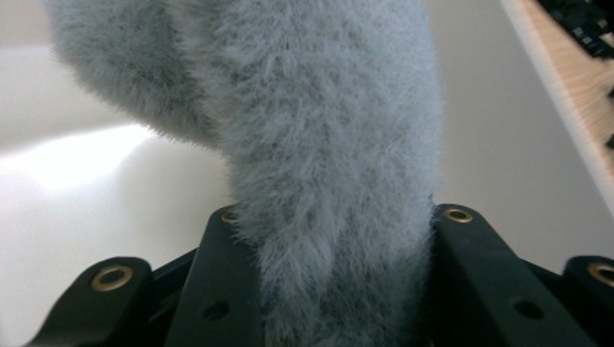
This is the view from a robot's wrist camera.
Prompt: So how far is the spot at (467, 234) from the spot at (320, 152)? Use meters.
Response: 0.039

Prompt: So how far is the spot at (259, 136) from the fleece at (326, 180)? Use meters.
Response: 0.016

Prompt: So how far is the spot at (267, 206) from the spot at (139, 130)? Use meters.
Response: 0.164

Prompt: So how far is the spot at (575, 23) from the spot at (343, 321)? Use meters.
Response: 0.590

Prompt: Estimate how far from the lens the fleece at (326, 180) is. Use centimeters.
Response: 6.5

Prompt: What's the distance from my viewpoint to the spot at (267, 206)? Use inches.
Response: 2.6

